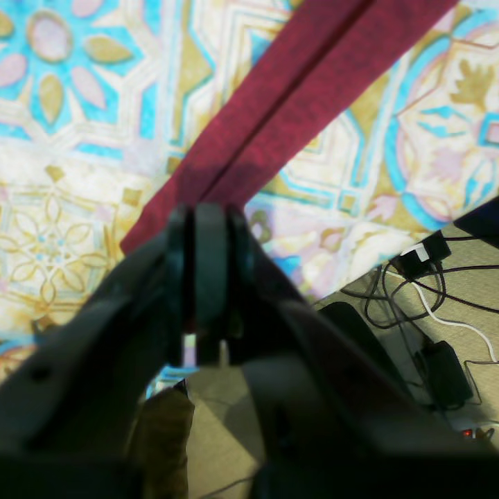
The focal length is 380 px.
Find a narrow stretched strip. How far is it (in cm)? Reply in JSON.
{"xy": [303, 91], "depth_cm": 14.0}
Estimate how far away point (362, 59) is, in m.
0.14
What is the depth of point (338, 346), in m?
0.07
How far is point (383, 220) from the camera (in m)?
0.16
